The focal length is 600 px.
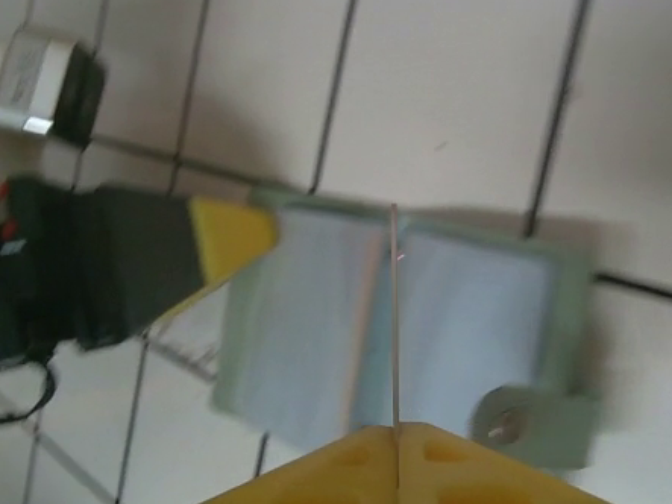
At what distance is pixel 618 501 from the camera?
180 mm

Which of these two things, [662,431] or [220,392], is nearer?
[662,431]

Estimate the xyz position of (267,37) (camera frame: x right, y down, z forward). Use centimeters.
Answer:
(-3.2, -10.1, 28.2)

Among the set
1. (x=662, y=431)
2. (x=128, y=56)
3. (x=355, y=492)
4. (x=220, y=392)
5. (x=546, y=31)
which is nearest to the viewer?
(x=355, y=492)

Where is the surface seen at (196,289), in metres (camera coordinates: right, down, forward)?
(-0.054, 0.014, 0.241)

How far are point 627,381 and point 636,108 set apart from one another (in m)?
0.085

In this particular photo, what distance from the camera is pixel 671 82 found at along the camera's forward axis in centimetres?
17.1

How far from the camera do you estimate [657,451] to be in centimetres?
17.3

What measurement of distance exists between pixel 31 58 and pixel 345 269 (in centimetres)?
15.0

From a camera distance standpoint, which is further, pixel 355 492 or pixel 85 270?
pixel 85 270

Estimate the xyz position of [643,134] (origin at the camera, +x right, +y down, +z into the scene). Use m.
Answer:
(0.095, -0.036, 0.176)

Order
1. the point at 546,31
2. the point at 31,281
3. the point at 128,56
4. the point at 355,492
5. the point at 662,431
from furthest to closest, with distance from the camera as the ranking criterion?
the point at 128,56
the point at 31,281
the point at 546,31
the point at 662,431
the point at 355,492

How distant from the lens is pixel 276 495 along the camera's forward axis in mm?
71

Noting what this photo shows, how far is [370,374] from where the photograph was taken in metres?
0.230

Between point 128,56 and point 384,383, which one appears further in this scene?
point 128,56

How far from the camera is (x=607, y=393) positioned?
18.3 centimetres

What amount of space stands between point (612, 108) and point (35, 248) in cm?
20.1

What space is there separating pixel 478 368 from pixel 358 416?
5.6 cm

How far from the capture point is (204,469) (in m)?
0.307

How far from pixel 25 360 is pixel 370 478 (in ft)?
0.623

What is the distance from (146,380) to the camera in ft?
1.113

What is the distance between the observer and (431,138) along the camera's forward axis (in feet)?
0.738

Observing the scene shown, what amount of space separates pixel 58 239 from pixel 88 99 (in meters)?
0.075
